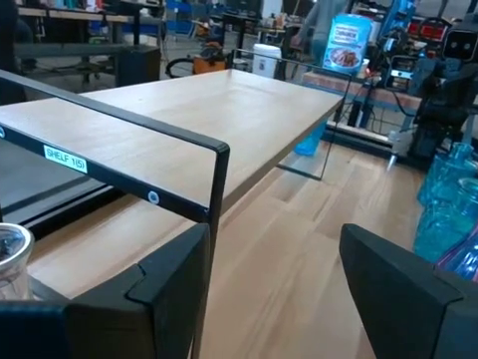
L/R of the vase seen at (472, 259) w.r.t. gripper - Right
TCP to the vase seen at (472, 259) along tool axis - 0.121 m
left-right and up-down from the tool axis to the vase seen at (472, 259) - Right 0.166 m / down 0.089 m
